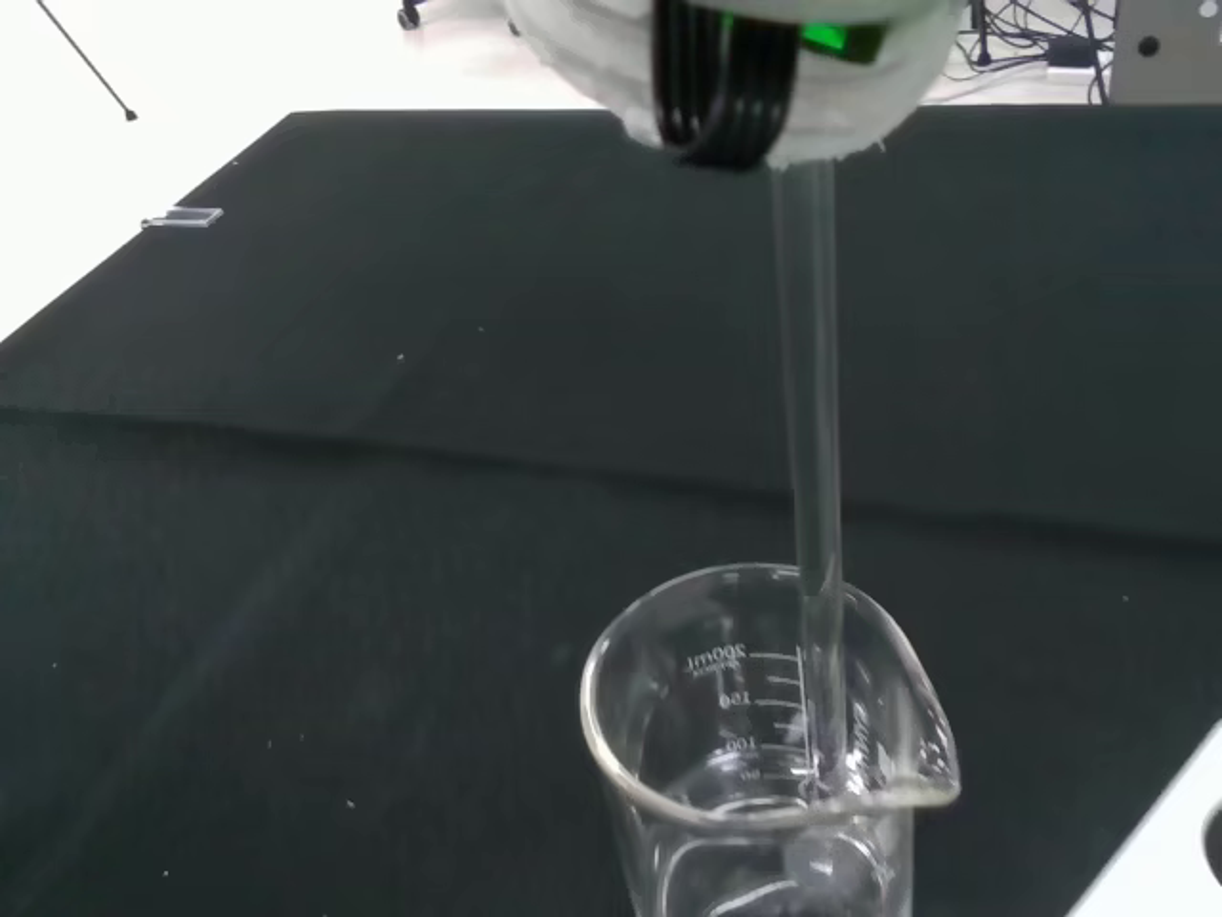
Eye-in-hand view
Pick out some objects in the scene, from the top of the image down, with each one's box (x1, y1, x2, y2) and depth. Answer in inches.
clear plastic piece: [141, 206, 223, 229], 26.9 in
clear glass beaker: [580, 564, 960, 917], 10.6 in

